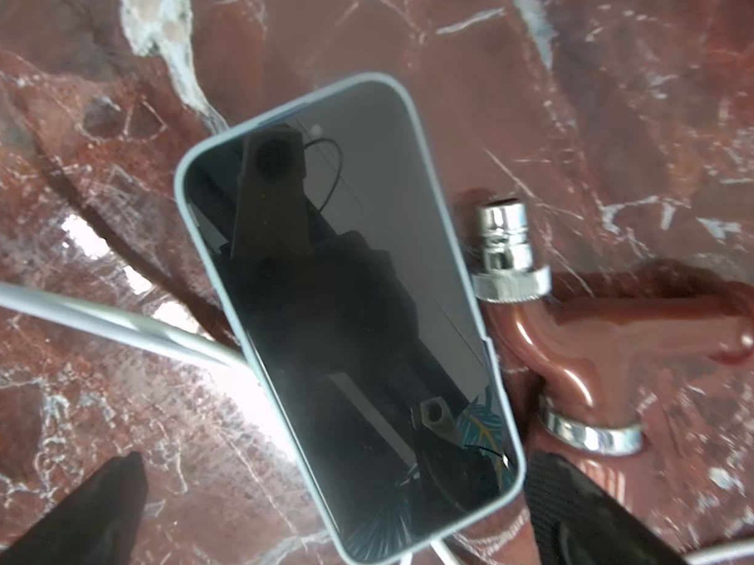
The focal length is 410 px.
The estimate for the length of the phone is 0.15 m.
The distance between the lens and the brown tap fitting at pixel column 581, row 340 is 0.13 m.
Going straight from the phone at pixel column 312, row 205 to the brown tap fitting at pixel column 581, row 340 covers 0.09 m.
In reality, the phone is 0.07 m wide.
